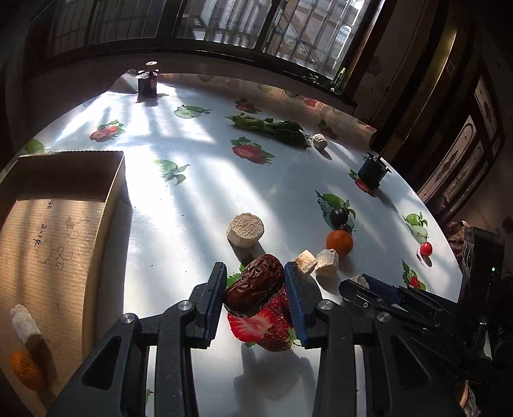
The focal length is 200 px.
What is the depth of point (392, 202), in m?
0.396
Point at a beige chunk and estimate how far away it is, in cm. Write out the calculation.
Location: (244, 230)
Edge pixels: (232, 244), (256, 216)
Size in pixels = √((256 - 232)² + (244 - 216)²) = 37 px
True size ≈ 3.4 cm
Distance = focal length × true size / size in pixels = 200 × 3.4 / 37 = 18.4 cm
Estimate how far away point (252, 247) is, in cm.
19.2
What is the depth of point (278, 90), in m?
0.506
